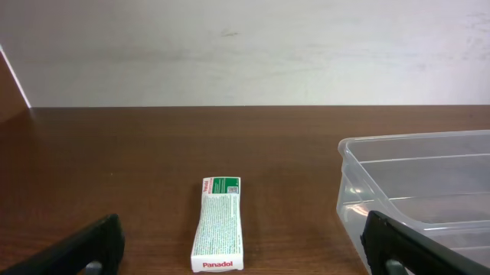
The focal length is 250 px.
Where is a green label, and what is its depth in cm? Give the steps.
Position in the image: (225, 184)
Opposite edges: (213, 186), (238, 186)
Span in pixels = 238 - 213 = 25 px
Physical span: about 3.3 cm
Distance = focal length * physical span / span in pixels = 250 * 3.3 / 25 = 33.0 cm
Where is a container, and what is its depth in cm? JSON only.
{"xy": [416, 176], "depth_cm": 32.2}
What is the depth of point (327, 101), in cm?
62.1
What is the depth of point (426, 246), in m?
0.066
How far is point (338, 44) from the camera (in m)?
0.551
